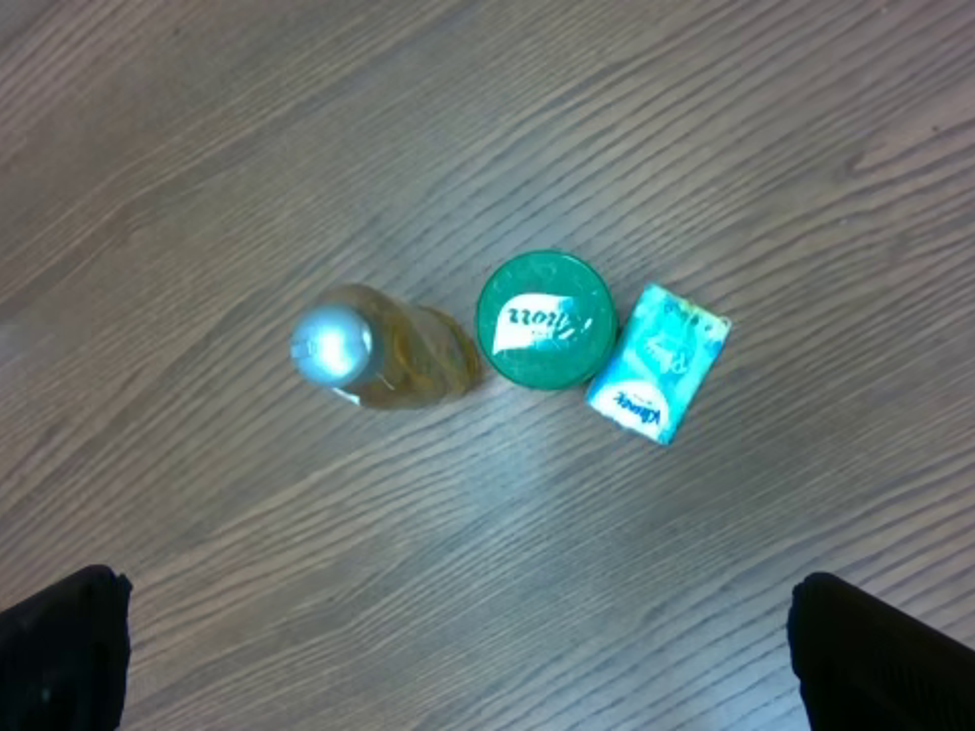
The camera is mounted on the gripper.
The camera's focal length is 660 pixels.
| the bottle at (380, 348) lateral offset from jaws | 0.04 m left |
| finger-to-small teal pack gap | 0.27 m |
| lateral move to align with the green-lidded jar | 0.03 m right |
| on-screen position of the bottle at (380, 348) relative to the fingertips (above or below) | above |
